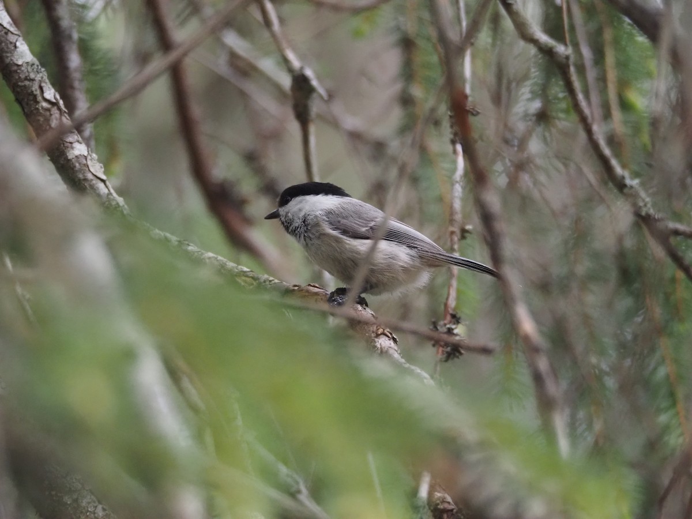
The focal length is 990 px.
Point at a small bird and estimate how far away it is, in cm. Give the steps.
Pixel: (353, 236)
Edge pixels: (279, 207), (497, 275)
Apparent size = sqrt((497 - 279)^2 + (275 - 207)^2) = 228 px
True size ≈ 10.9 cm
Depth = focal length * true size / apparent size = 990 * 10.9 / 228 = 47.3 cm
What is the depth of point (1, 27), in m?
0.35
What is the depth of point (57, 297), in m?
0.23
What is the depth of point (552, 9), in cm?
41.2
